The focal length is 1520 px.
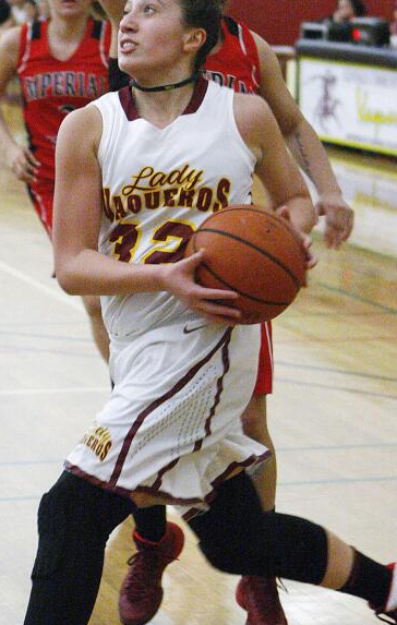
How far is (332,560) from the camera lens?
3.15 metres

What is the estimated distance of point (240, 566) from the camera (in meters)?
3.06

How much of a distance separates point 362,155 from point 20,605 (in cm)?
990

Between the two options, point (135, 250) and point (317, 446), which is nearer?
point (135, 250)

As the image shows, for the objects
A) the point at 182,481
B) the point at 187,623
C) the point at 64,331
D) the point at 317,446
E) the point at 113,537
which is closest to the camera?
the point at 182,481

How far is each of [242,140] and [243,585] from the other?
1.16m

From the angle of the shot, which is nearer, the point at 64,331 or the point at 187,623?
the point at 187,623

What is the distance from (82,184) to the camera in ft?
9.60

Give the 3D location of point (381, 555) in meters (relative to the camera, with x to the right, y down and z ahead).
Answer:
(0.49, 0.66, 4.14)

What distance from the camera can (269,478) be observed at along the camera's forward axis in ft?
11.9

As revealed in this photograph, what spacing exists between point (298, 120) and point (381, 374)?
98.1 inches

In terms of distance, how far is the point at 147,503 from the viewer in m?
2.95

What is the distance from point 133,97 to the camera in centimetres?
302

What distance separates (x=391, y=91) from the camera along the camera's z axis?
41.8 ft

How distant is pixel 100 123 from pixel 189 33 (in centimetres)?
25

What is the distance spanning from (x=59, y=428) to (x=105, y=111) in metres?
2.43

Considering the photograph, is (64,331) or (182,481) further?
(64,331)

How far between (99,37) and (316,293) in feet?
9.27

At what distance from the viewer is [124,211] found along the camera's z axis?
2957mm

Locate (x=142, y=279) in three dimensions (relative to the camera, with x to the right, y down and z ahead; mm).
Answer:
(-103, -60, 2791)

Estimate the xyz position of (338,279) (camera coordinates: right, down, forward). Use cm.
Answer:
(75, -17, 815)

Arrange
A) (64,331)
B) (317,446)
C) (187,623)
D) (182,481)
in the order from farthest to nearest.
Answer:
1. (64,331)
2. (317,446)
3. (187,623)
4. (182,481)

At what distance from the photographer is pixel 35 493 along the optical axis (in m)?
4.56
